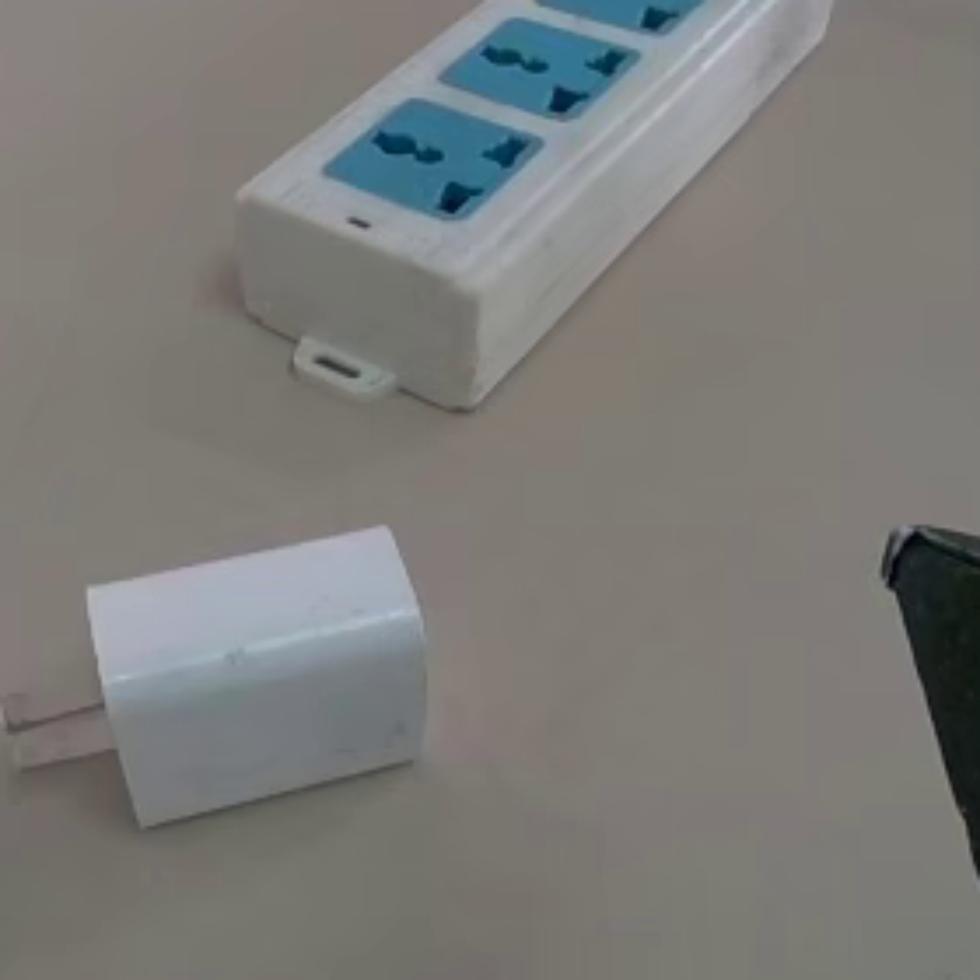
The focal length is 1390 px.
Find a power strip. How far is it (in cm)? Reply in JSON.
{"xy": [547, 145], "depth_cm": 27.4}
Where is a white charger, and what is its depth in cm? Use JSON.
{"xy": [246, 670], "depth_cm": 18.7}
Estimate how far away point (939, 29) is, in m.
0.357
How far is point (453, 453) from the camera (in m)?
0.263
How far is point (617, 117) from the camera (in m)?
0.279
